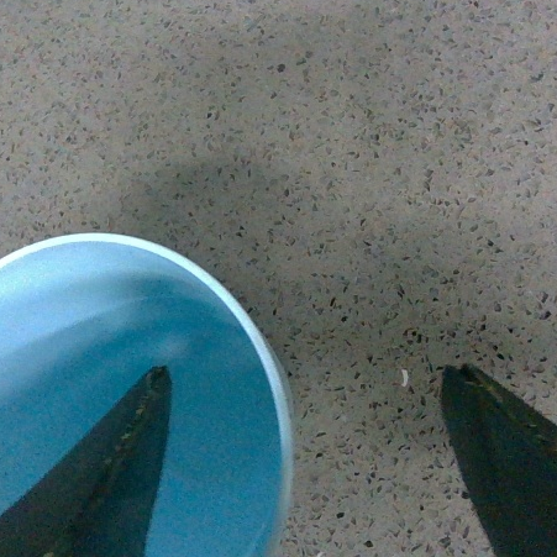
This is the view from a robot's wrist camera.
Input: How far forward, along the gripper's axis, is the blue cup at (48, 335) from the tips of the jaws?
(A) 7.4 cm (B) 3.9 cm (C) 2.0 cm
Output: (C)
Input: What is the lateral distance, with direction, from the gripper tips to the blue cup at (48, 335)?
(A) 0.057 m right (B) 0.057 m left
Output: (B)
